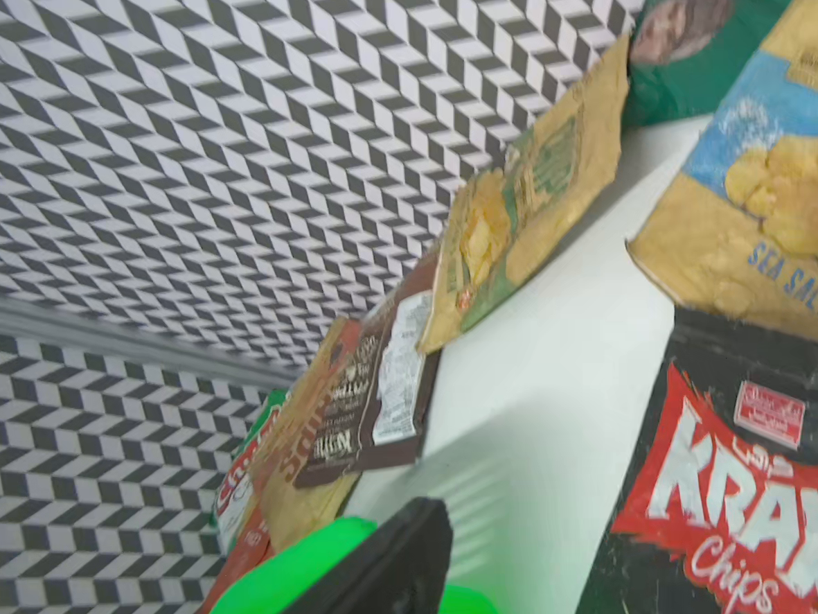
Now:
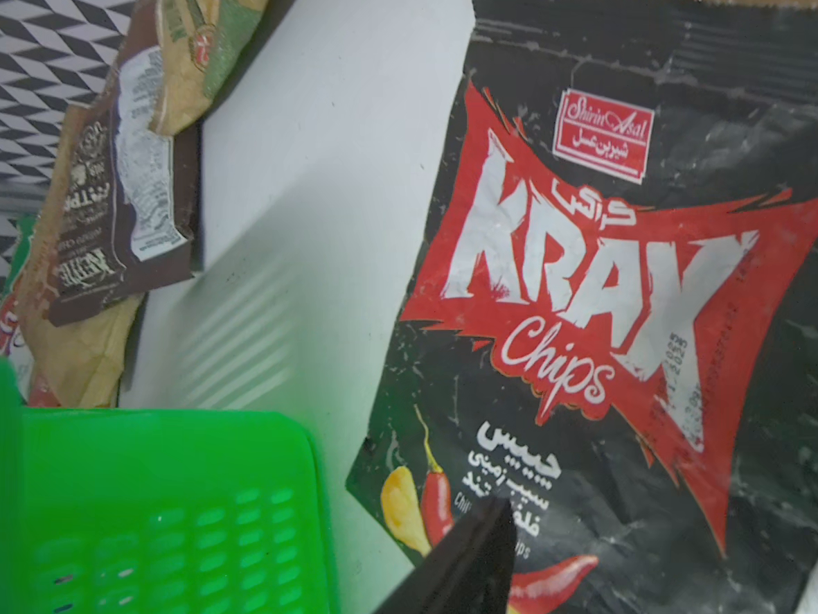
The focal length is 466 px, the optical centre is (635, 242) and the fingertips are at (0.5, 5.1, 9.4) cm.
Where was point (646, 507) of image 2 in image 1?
out of view
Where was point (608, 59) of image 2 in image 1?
[772, 366]
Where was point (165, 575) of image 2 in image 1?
out of view
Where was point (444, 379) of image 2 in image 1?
[647, 582]
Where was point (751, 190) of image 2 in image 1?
out of view
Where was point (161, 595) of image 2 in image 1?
out of view
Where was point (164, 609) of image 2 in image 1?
out of view
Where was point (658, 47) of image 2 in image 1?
[805, 365]
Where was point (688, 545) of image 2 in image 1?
out of view
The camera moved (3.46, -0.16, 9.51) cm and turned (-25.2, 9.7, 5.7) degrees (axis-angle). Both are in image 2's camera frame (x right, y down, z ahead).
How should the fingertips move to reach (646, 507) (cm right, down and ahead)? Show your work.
Match in image 1: out of view, so can't triangulate
Depth: about 12.0 cm
Right of the camera: about 0.3 cm
Down from the camera: about 6.4 cm
From the fingertips = (right, down, depth) - fingertips = (0.3, 6.4, 12.0) - (0.5, 5.1, 9.4) = (-0.2, 1.3, 2.6) cm
Between the fingers? no
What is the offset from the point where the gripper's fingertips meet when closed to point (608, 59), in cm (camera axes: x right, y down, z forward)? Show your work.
Match in image 1: (772, 366)
Lens distortion: small, but non-square pixels can throw off triangulation
Depth: about 13.1 cm
Right of the camera: about -0.8 cm
Down from the camera: about -4.8 cm
From the fingertips = (right, down, depth) - fingertips = (-0.8, -4.8, 13.1) - (0.5, 5.1, 9.4) = (-1.3, -9.9, 3.7) cm
Between the fingers? no
